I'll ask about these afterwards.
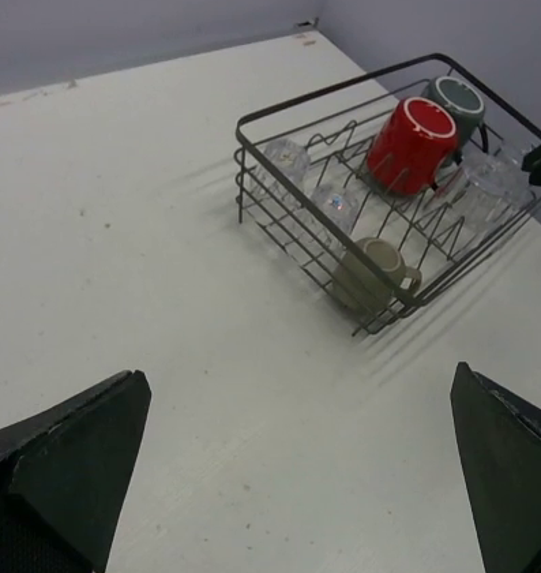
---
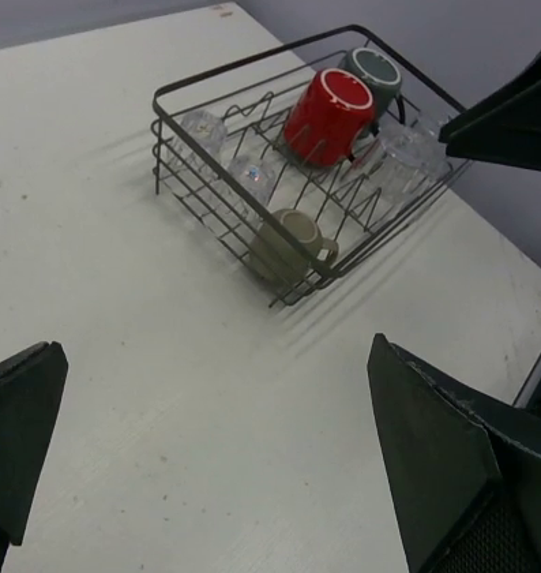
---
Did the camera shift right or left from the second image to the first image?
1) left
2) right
1) left
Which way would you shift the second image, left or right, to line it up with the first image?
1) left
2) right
2) right
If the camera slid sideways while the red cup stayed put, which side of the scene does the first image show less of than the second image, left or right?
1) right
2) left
1) right
